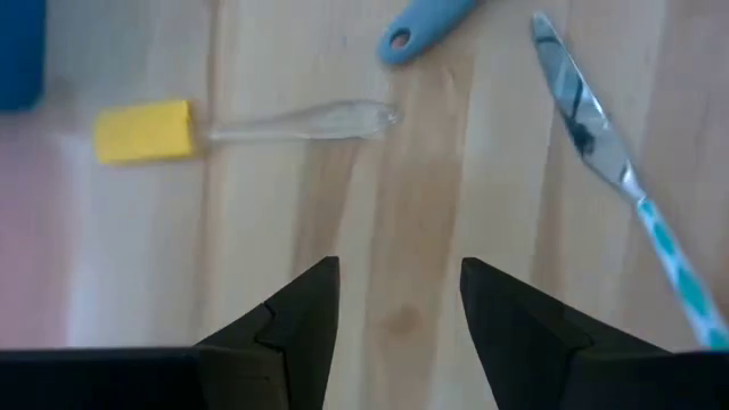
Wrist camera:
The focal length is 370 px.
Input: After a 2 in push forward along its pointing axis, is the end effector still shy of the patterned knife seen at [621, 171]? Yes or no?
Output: Yes.
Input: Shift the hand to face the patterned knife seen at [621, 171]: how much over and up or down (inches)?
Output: Right 4.8 in / up 0.3 in.
